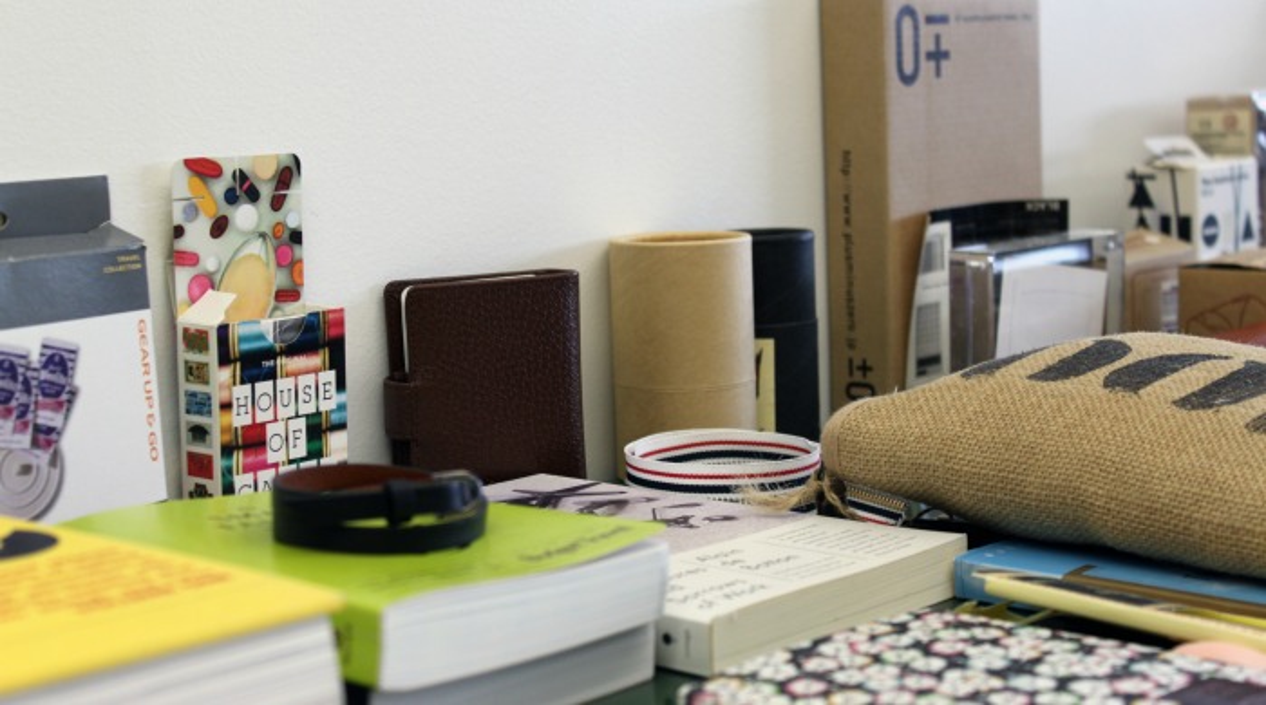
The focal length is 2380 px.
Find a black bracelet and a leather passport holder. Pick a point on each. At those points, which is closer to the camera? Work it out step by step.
Black bracelet: at (377, 508), depth ≈ 82.8 cm
Leather passport holder: at (485, 373), depth ≈ 109.7 cm
Depths: 82.8 < 109.7
Answer: black bracelet
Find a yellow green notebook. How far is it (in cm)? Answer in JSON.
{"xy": [438, 592], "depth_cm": 78.4}
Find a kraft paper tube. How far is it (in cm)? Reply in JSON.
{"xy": [682, 333], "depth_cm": 116.2}
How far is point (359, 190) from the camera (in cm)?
108.7
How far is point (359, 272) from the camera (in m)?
1.091
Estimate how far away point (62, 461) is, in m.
0.955
